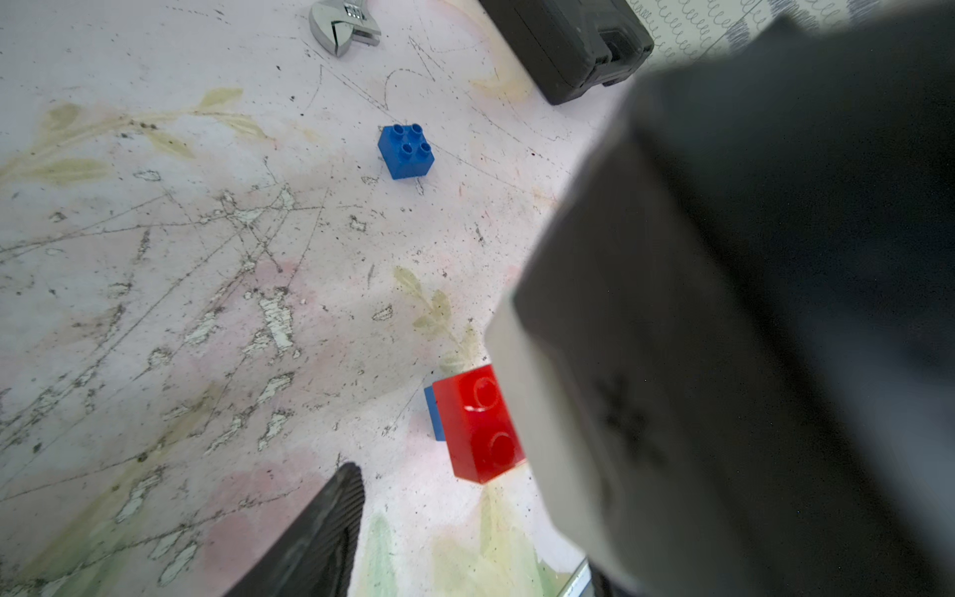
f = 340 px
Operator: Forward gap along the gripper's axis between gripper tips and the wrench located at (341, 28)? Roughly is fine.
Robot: Around 0.27 m.
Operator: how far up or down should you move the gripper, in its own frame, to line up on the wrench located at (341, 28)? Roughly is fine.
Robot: 0.14 m up.
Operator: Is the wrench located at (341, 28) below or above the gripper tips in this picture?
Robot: Above.
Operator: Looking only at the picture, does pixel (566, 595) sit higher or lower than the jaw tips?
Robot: Lower.
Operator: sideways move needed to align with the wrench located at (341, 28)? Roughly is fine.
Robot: 0.11 m to the left.
